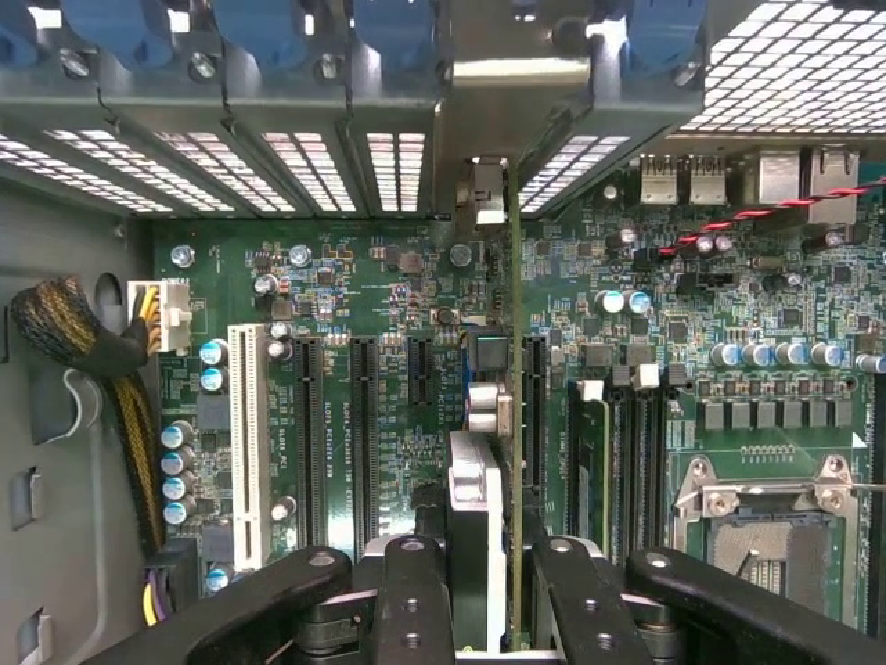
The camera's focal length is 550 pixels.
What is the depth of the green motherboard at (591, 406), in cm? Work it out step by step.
Physical size ≈ 27.5 cm
Opposite edges: (161, 396), (873, 414)
Size in pixels = √((873 − 161)² + (414 − 396)²) = 712 px
Distance = focal length × physical size / size in pixels = 550 × 27.5 / 712 = 21.2 cm
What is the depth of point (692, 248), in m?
0.199
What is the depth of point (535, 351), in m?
0.201
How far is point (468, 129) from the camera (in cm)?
10.7
